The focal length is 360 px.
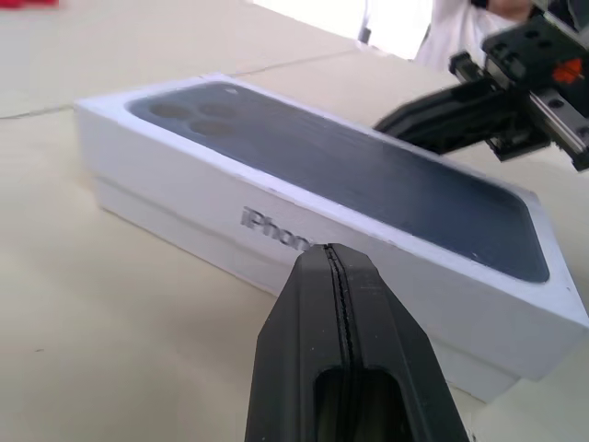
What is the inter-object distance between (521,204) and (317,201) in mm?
98

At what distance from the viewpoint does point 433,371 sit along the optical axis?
0.200 ft

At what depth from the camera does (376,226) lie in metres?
0.106

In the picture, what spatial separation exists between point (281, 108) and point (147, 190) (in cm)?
7.7

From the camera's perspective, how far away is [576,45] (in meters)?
0.154

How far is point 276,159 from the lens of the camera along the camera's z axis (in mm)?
124

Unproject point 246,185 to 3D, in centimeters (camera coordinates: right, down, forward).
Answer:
(-1.5, -1.2, 11.1)

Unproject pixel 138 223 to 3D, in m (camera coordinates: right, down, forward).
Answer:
(-0.068, 0.000, 0.156)

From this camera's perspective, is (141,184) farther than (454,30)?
No

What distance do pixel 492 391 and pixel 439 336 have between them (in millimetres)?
33

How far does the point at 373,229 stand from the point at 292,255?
0.029 m

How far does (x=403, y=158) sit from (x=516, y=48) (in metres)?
0.073

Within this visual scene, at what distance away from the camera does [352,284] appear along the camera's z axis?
0.237 feet

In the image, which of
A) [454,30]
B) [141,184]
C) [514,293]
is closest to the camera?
[514,293]

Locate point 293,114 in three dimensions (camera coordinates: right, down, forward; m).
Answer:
(-0.001, -0.052, 0.172)

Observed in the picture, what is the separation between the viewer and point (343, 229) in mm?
105

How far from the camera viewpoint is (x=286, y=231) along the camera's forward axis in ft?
0.372

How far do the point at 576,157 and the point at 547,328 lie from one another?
82 mm

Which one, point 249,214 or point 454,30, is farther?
point 454,30

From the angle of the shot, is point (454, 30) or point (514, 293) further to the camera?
point (454, 30)

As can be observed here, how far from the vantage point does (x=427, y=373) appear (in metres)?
0.060

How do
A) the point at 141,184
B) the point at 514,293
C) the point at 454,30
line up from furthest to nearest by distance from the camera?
the point at 454,30
the point at 141,184
the point at 514,293

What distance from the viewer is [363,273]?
7.7 centimetres
